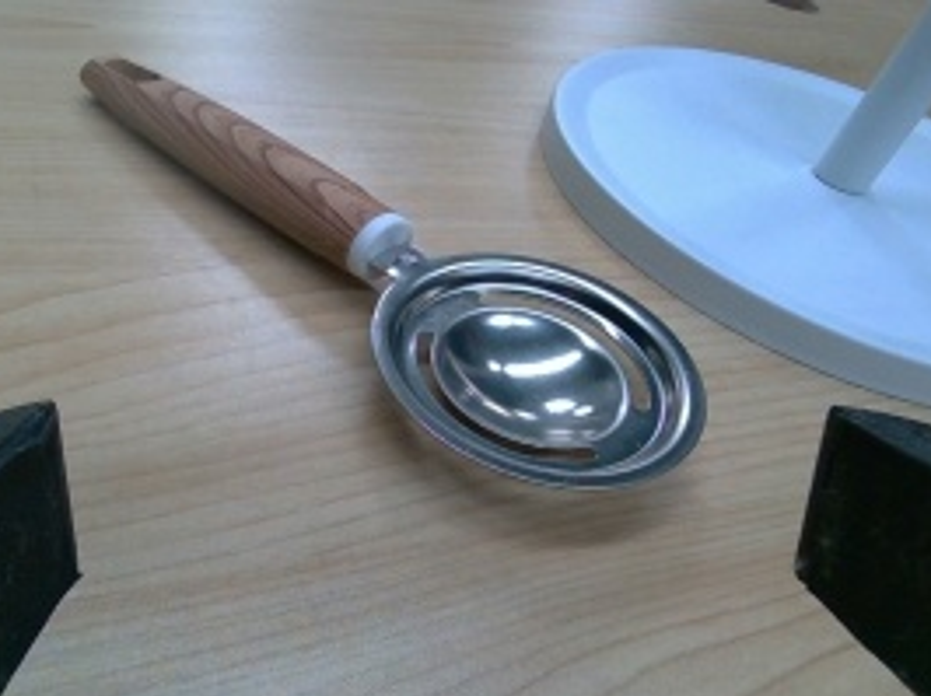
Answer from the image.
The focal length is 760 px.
[request] Measured side to side, is the handle located at x=288, y=187 larger than 1.2 inches? Write 1 for yes and 0 for no.
[reply] 0
[request] Range to the scoop located at x=533, y=365? Roughly is fine.
[reply] About 7 inches.
[request] Give me the range from the camera to the handle located at x=288, y=187. Roughly is fine.
[reply] About 7 inches.
